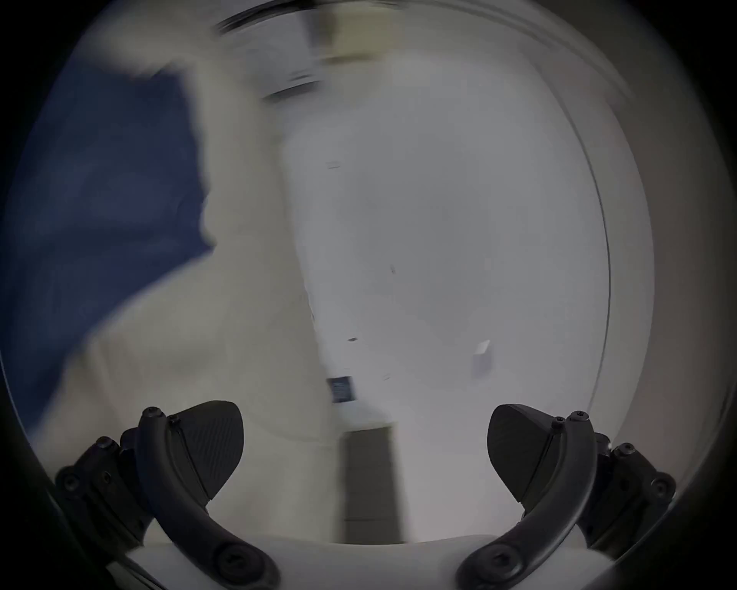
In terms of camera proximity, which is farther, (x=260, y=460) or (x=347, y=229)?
(x=347, y=229)

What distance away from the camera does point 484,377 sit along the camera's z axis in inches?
51.75

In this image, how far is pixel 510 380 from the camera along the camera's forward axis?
134.1 cm

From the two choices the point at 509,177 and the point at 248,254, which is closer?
the point at 248,254

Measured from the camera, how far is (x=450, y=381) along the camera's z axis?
1.30 meters

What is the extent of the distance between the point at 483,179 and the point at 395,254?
756mm

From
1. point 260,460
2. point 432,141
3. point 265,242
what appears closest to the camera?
point 260,460

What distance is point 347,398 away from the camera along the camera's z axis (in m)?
1.26

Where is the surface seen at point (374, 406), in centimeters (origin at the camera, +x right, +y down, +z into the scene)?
(3.5, 70.7, 128.7)

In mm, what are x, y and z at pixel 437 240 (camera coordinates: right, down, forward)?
(383, -309, 1156)

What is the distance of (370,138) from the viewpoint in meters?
1.04

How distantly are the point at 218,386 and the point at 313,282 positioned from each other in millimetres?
852

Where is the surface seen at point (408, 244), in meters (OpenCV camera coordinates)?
(0.214, -0.279, 1.148)

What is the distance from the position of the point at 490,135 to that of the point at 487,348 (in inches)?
56.79

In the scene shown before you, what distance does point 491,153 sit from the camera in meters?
1.09

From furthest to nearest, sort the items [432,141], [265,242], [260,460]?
[432,141] → [265,242] → [260,460]

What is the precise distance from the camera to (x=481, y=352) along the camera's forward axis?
1.28 metres

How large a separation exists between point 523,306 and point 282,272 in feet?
4.82

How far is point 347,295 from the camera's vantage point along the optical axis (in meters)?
1.17

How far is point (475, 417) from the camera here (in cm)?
136.4

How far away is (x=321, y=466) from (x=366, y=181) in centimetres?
149.2

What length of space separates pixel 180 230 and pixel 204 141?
0.20 metres

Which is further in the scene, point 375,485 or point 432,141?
point 432,141
